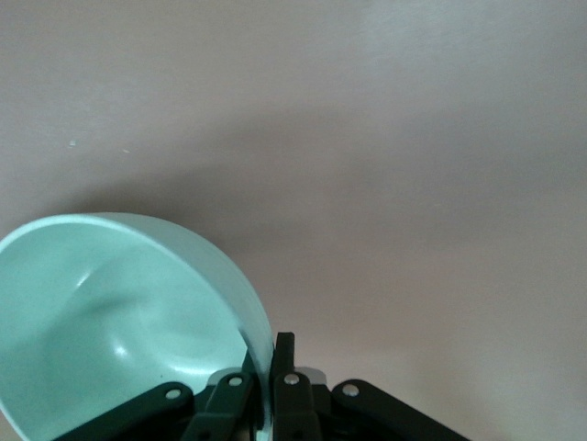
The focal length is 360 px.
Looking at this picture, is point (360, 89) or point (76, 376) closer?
point (76, 376)

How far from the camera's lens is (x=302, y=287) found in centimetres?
41.2

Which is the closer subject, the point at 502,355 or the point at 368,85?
the point at 368,85

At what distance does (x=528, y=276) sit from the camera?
1.237 feet

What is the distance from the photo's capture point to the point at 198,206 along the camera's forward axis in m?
0.39

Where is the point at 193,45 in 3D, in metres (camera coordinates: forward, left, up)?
(0.326, 0.094, 0.163)

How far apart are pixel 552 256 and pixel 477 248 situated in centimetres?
7.7

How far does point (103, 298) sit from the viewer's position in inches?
7.24

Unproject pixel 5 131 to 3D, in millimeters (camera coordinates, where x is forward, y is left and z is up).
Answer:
(378, 313, 97)

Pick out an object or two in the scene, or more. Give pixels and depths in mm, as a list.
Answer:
- green bowl (120,312): 189 mm

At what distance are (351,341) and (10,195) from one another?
17.19 inches

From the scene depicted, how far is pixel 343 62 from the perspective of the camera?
319 mm

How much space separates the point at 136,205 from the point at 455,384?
0.44 metres

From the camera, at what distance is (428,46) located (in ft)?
1.02

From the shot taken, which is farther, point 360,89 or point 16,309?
point 360,89

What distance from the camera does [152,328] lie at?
192 millimetres

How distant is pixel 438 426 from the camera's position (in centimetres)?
9.2

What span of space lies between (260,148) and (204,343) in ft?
0.71
